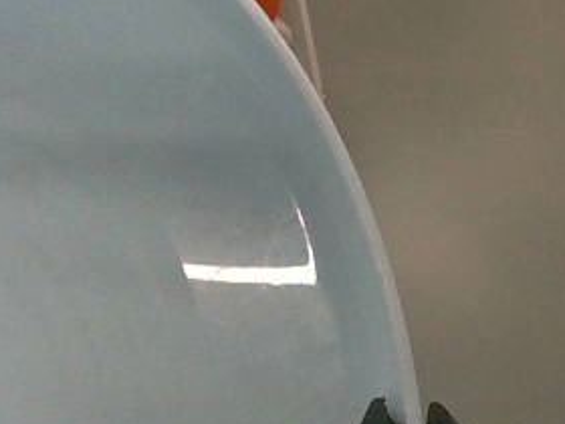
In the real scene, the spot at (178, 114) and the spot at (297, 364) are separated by 3.9 centimetres, point to point.
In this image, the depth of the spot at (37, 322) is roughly 12.9 centimetres.
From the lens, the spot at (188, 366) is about 11.6 centimetres away.
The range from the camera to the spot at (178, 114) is 11.5 centimetres.
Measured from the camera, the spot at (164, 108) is 11.7 centimetres away.
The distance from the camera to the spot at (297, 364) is 10.8 centimetres.
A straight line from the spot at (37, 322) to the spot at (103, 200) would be 2.3 centimetres long.
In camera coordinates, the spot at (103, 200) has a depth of 12.3 centimetres.
